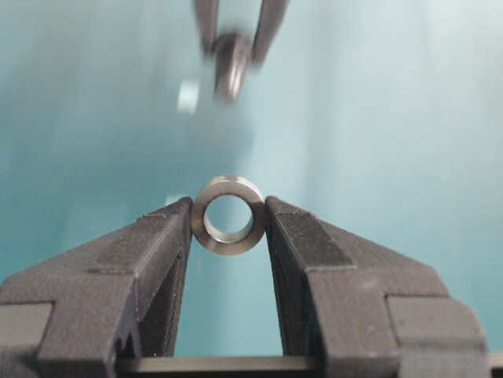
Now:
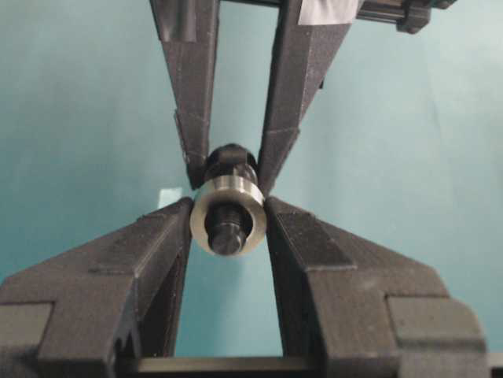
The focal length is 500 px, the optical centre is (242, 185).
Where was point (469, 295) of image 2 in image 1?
[439, 200]
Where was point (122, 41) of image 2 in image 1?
out of view
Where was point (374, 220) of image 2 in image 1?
[360, 139]
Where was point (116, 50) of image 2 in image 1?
out of view
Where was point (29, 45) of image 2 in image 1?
out of view
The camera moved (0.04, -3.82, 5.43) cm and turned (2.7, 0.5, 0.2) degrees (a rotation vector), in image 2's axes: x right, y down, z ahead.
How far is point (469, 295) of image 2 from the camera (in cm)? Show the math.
Same point in image 1: (439, 200)
Lens distortion: small
Corrected for the turn = (439, 200) rotated by (-2.7, -0.5, -0.2) degrees = (435, 223)
Parallax in y = 223 - 295 = -72 px
Pixels from centre = 223 - 185 = 38 px
Depth = (focal length * move down - pixels from centre * move ahead) / parallax = (500 * (-3.82) - 38 * 5.43) / (-72) = (-1910 - 206.34) / (-72) = -2116.34 / (-72) = 29.4 cm
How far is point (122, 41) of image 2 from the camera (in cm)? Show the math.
Same point in image 1: out of view, so can't triangulate
Estimated depth ≈ 35.2 cm
